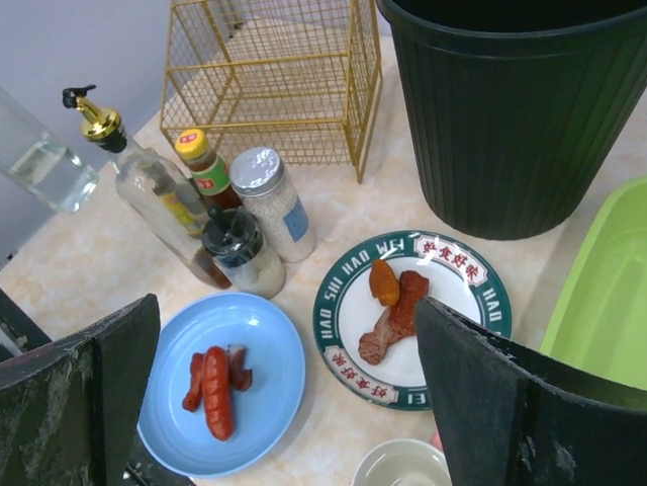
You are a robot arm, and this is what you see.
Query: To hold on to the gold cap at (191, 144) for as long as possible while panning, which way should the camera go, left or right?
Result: Left
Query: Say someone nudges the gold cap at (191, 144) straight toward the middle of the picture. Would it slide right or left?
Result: Right
